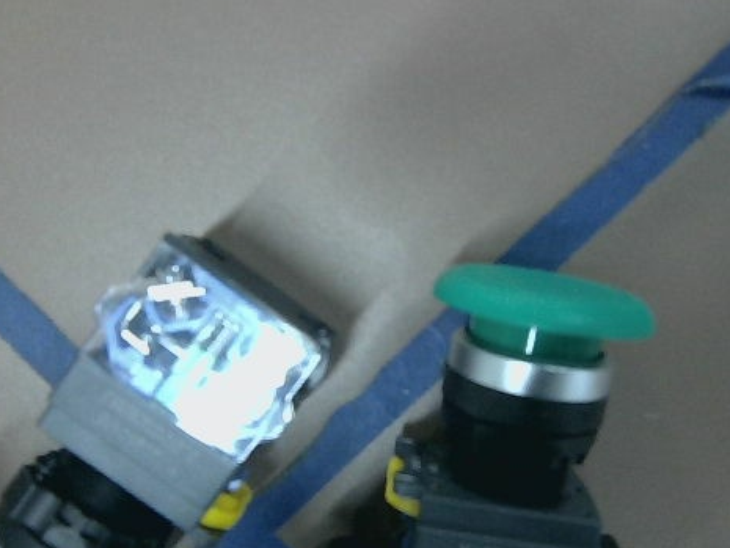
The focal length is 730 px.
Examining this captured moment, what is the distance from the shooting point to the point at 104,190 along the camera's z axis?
149 millimetres

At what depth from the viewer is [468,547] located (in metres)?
0.118

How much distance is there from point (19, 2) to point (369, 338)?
9.3 cm

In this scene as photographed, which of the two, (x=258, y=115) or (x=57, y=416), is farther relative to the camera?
(x=258, y=115)

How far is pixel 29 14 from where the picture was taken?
0.483 feet

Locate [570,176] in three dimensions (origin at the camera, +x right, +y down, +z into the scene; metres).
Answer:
(0.041, -0.019, 0.145)

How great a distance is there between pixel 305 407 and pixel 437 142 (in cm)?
6.0

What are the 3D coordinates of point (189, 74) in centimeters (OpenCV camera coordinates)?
(-3.4, -3.9, 14.7)

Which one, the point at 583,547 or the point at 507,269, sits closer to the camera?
the point at 583,547

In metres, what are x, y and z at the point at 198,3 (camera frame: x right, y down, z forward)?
(-0.032, -0.052, 0.146)

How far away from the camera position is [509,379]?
0.117 m

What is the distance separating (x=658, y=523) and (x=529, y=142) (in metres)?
0.085

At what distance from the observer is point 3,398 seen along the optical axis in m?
0.153

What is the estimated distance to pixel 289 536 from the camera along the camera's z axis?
5.94 inches

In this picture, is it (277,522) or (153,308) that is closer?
(153,308)

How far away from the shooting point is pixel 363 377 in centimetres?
14.8

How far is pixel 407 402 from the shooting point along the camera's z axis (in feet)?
0.485

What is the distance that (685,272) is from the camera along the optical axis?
145 mm

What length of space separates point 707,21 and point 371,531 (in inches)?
4.83

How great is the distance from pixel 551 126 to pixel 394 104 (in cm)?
3.1
